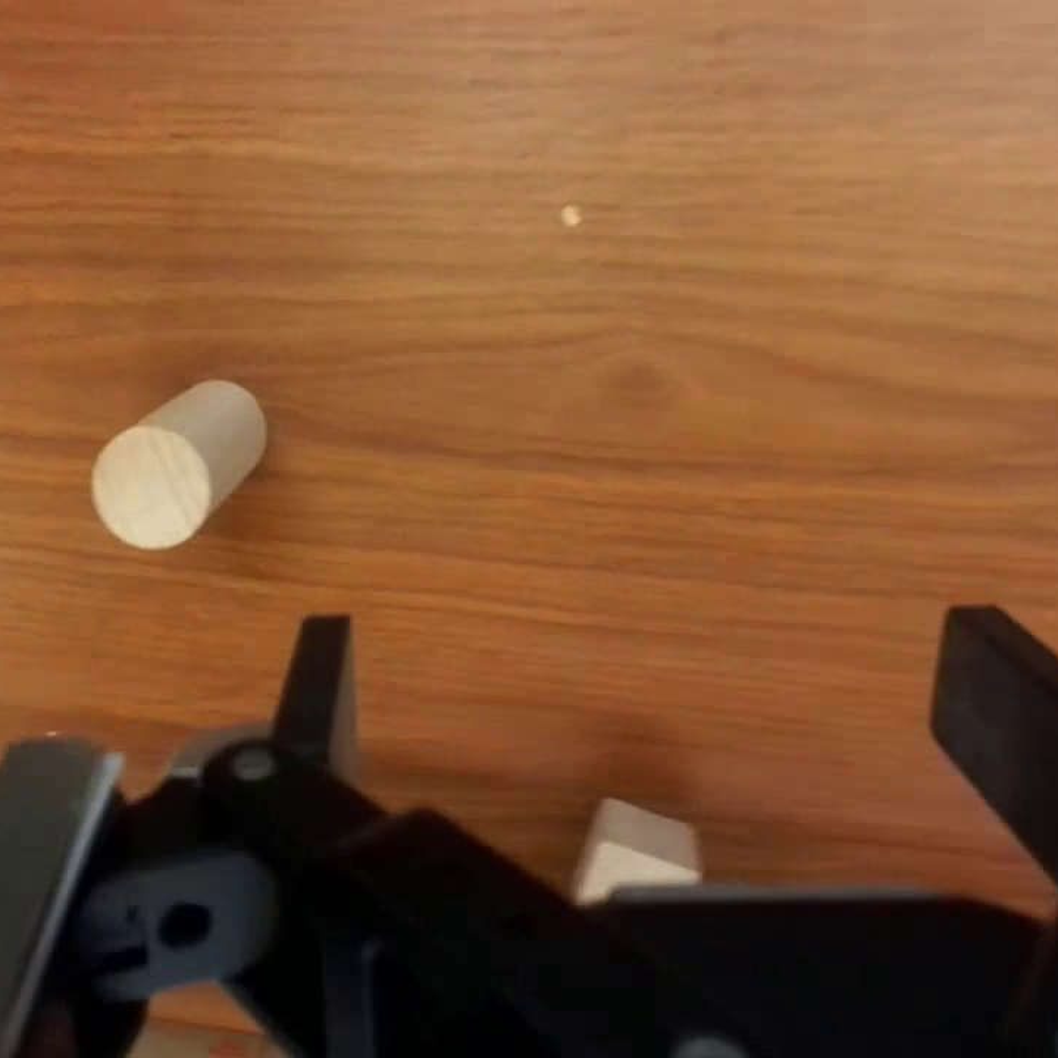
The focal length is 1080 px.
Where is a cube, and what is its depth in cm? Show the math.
Pixel: (639, 850)
Opposite edges: (581, 853), (695, 833)
Size in the image = √((695 - 581)² + (853 - 833)²) = 116 px
Actual size ≈ 3.5 cm
Distance from the camera = focal length × actual size / size in the image = 1080 × 3.5 / 116 = 32.6 cm
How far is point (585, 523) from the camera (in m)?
0.320
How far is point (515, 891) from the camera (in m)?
0.088
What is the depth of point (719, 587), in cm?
31.7
